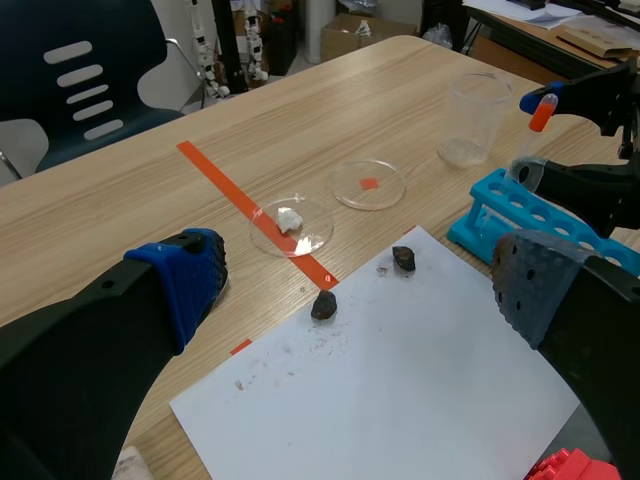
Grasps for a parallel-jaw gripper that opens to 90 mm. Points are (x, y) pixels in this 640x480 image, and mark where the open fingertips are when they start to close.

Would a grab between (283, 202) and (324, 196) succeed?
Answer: No

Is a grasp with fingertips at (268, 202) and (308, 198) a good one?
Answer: No

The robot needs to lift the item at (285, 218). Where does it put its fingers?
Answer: [[268, 226], [311, 222]]

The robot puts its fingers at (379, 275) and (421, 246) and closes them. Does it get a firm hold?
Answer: Yes

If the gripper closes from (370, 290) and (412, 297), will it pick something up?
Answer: No

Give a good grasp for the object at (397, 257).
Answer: [[380, 257], [425, 267]]

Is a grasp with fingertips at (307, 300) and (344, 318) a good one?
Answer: Yes

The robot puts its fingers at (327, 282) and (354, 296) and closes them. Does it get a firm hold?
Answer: No

